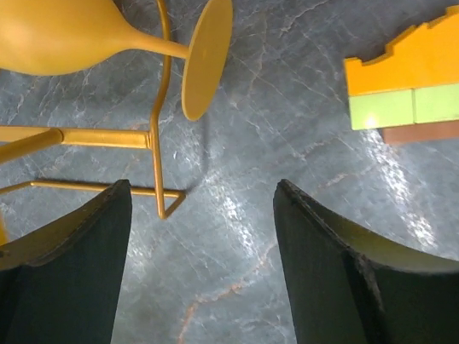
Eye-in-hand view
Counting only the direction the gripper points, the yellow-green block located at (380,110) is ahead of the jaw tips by 59 millimetres.
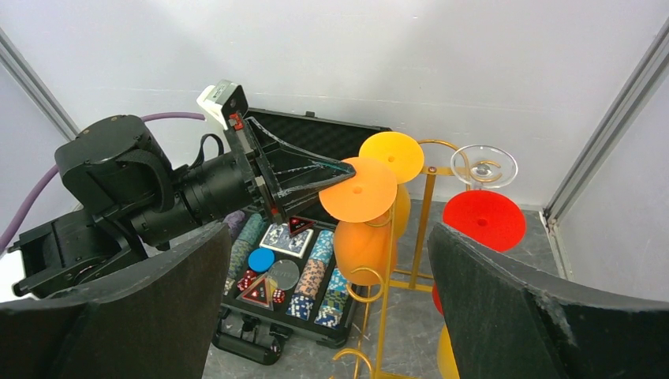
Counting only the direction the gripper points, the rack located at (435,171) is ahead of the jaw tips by 187 millimetres.
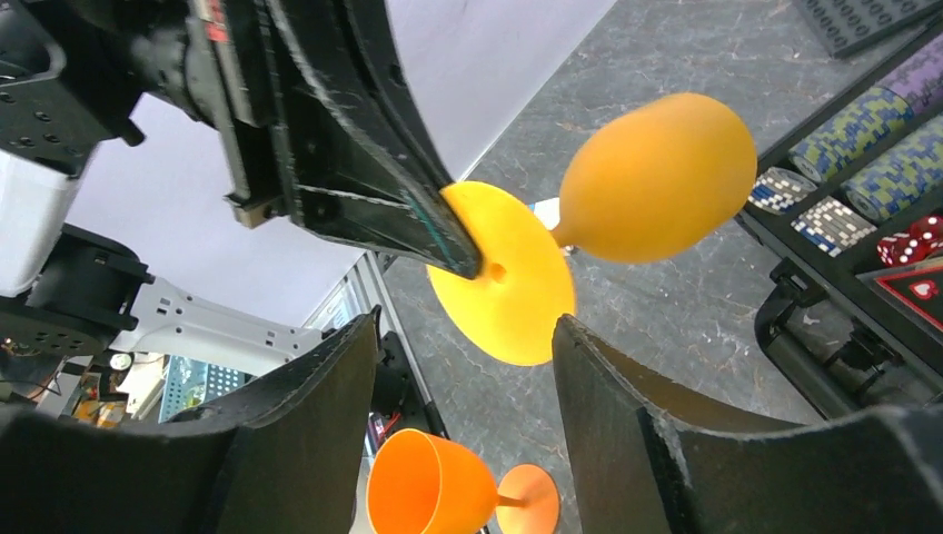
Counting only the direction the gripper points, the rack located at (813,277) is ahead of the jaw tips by 128 millimetres.
